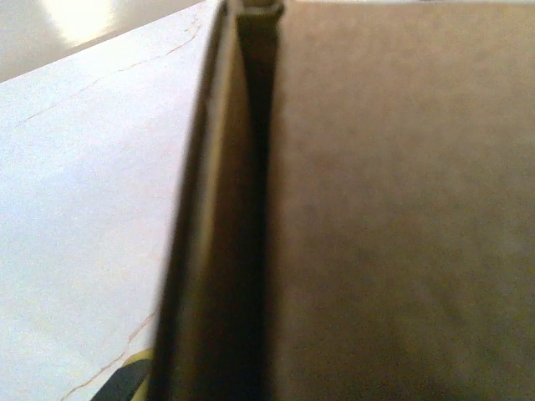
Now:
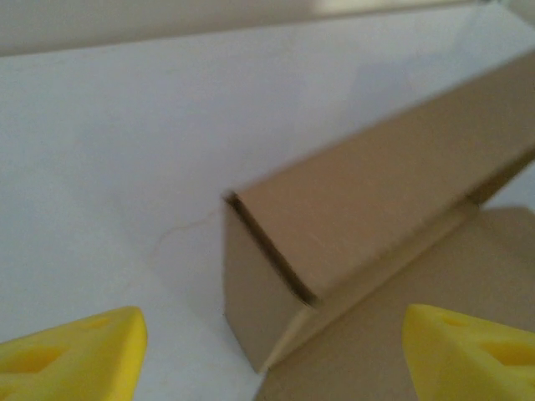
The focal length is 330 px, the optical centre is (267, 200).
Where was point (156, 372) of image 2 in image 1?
out of view
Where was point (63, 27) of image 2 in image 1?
out of view
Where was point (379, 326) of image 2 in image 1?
out of view
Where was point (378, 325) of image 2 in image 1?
out of view
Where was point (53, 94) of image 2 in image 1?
out of view
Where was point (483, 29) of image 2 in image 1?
out of view
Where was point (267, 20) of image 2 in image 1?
[148, 14]
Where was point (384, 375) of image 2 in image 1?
out of view
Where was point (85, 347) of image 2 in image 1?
on the gripper
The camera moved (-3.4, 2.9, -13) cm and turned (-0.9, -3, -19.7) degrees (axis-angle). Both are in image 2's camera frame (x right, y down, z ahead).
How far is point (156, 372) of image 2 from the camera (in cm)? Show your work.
Same point in image 1: out of view, so can't triangulate
Depth ≈ 22.5 cm
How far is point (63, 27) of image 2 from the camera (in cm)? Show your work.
Same point in image 1: out of view, so can't triangulate
Depth ≈ 39.6 cm
